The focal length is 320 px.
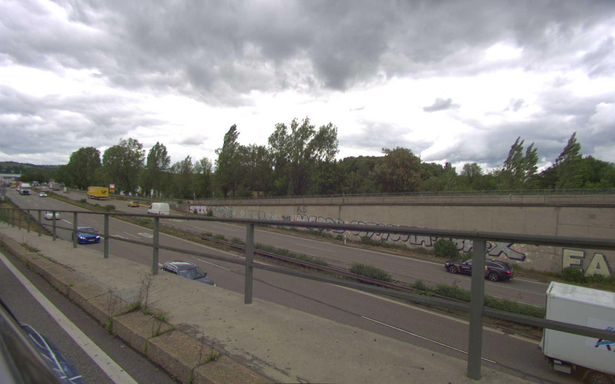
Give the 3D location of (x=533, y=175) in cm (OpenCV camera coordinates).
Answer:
(2968, -198, 4119)

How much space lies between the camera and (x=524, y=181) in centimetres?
4192

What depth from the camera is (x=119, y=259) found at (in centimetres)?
2679

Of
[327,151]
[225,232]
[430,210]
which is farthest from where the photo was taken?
[327,151]

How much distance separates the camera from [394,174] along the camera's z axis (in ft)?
149

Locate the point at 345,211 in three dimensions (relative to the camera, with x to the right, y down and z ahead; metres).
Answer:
(5.34, 2.51, 40.44)

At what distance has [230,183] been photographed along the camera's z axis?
76323 millimetres

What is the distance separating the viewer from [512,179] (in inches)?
1471

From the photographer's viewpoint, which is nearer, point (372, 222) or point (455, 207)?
point (455, 207)

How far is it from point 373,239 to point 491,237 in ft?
40.3

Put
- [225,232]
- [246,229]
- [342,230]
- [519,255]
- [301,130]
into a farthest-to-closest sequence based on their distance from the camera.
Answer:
[301,130]
[246,229]
[225,232]
[342,230]
[519,255]

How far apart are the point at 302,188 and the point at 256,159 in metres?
15.5

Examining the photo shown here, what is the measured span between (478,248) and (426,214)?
5725mm

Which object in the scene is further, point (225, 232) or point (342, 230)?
point (225, 232)

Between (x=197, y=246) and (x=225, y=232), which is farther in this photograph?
(x=225, y=232)

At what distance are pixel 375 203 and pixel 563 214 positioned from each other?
71.5ft

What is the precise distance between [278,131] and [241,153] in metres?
8.94

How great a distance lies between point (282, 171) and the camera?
225ft

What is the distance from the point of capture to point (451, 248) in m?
31.4

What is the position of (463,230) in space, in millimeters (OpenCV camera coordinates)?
(15644, 3773, 31166)

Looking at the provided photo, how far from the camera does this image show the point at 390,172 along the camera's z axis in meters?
44.9

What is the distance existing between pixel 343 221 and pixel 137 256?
23351 mm

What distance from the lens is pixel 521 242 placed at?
2808 cm
